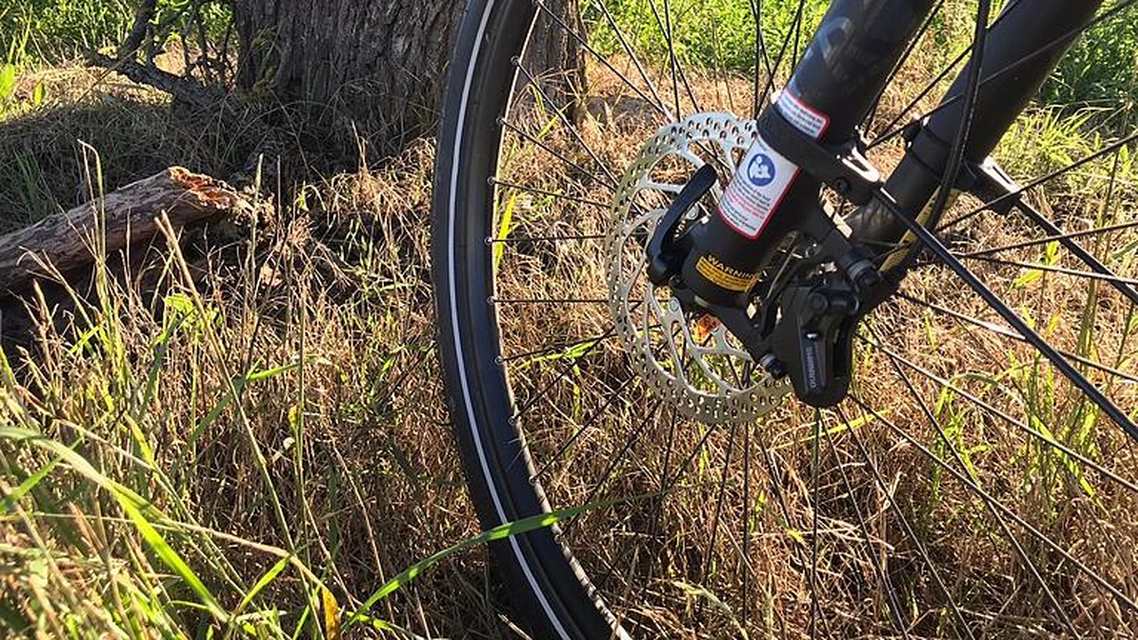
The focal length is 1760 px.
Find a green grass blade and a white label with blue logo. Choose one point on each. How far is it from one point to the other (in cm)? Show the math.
Green grass blade: at (466, 545), depth: about 99.3 cm
White label with blue logo: at (766, 174), depth: about 94.8 cm
Offset across the image: about 26.4 cm
Depth offset = 99.3 - 94.8 = 4.5 cm
Distance = sqrt(offset across the image^2 + depth offset^2) = sqrt(26.4^2 + 4.5^2) = 26.8 cm
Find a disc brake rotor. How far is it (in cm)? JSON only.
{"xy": [654, 311], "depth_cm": 107.8}
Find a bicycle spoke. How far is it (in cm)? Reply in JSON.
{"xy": [1002, 508], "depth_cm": 102.1}
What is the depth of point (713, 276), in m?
0.979
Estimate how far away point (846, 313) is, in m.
0.926
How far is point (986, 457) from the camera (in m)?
1.203
